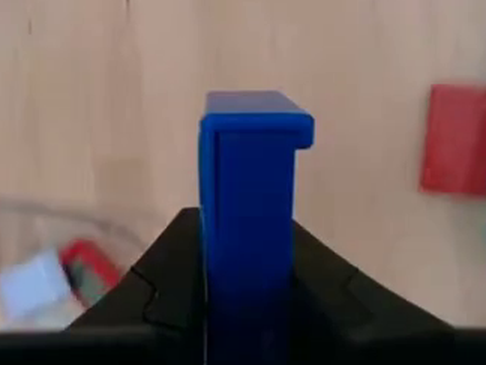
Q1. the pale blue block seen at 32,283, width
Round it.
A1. 0.04m.

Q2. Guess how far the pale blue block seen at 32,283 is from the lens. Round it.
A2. 0.37m.

